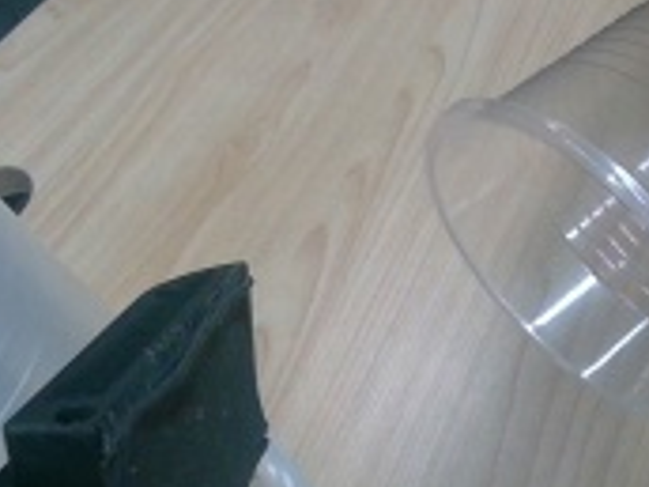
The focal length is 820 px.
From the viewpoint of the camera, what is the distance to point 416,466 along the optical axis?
0.249m

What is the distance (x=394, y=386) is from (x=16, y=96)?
0.281 meters

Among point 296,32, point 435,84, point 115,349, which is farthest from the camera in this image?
point 296,32

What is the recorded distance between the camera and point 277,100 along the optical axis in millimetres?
393

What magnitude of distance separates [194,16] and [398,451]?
0.291 metres

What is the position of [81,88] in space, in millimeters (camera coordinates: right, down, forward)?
(-119, -77, 442)

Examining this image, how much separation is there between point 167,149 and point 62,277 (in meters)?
0.298

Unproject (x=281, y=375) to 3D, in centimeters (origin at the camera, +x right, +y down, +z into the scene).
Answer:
(-1.4, 4.6, 28.7)

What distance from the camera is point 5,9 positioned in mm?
1872

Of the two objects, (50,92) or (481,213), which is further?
(50,92)

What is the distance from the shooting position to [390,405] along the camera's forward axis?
0.875 ft

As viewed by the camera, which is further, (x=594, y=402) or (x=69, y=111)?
(x=69, y=111)

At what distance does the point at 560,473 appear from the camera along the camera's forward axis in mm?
233

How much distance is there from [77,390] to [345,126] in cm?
30.0

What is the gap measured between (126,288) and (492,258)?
20.9 cm

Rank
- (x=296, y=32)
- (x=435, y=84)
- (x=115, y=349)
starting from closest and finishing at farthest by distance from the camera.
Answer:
(x=115, y=349) → (x=435, y=84) → (x=296, y=32)

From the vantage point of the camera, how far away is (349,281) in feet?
1.008

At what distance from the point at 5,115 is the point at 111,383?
0.401 meters

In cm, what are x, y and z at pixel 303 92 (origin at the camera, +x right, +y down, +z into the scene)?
(-0.8, -6.9, 39.1)

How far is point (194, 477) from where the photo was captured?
8.4cm

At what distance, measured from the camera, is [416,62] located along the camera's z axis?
384 millimetres

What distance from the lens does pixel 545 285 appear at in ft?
0.520

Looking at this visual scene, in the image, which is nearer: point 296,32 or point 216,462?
point 216,462
